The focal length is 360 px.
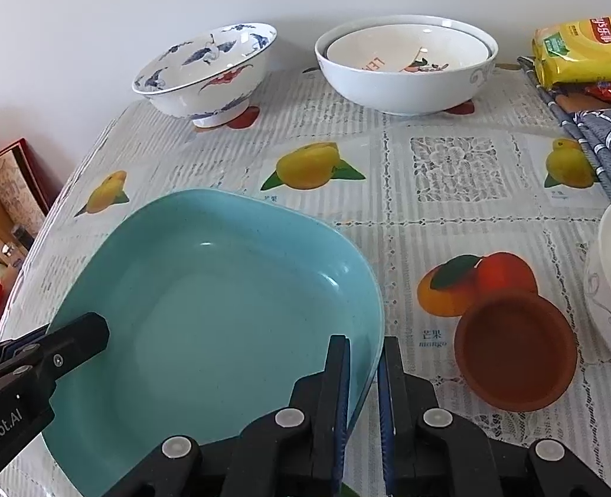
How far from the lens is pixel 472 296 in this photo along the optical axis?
0.712 ft

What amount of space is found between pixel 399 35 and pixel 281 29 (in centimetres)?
16.2

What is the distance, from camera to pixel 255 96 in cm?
44.1

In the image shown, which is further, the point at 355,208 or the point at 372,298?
the point at 355,208

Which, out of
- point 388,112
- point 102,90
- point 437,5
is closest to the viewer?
point 388,112

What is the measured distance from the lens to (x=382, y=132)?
327 mm

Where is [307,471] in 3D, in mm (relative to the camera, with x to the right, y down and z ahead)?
(-1, 45, 64)

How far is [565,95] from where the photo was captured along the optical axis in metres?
0.323

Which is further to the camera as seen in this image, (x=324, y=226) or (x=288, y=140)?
(x=288, y=140)

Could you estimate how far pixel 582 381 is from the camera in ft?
0.535

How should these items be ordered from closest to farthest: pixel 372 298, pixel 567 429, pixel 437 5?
1. pixel 372 298
2. pixel 567 429
3. pixel 437 5

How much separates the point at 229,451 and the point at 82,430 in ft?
0.369

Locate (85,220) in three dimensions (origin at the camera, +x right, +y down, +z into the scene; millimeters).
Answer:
(-253, -33, 359)

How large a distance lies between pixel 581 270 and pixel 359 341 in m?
0.192

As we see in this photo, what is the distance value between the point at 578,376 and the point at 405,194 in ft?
0.622

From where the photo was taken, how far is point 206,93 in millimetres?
341

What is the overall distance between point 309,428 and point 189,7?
1.773 ft

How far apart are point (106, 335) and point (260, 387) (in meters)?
0.081

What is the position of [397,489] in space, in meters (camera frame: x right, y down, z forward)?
(0.017, 0.050, 0.061)

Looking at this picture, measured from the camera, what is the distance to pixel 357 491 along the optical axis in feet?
0.533

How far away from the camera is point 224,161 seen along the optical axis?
1.177ft

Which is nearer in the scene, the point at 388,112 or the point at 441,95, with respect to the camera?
the point at 441,95

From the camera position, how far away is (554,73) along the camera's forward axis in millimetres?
309
